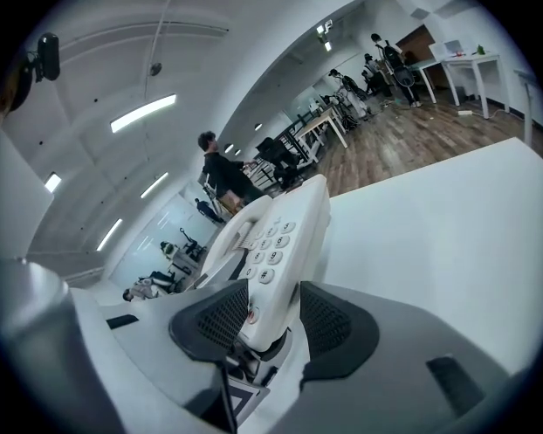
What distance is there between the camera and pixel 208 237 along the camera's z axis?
5.316 meters

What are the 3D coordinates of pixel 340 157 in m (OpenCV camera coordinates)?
(1.288, -1.104, 2.165)

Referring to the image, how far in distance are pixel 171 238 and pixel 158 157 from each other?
3138 mm

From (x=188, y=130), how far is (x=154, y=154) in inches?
59.07

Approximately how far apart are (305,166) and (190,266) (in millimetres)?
4523

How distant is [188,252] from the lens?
430.9cm

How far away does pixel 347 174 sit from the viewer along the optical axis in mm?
1682

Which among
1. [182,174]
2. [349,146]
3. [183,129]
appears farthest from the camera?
[182,174]

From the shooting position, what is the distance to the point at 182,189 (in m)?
4.937

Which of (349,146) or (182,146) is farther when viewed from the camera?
(182,146)

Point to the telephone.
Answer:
(279, 237)

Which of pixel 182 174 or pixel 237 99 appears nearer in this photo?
pixel 237 99

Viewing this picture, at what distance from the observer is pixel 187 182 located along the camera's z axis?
5.046 m

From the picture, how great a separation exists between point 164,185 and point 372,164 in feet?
21.287

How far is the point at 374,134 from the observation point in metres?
1.837

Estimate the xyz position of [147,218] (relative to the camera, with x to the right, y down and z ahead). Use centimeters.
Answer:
(-473.3, 6.1, 395.2)

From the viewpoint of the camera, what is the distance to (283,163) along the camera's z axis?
247.0 cm

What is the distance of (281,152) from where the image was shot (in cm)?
225.4
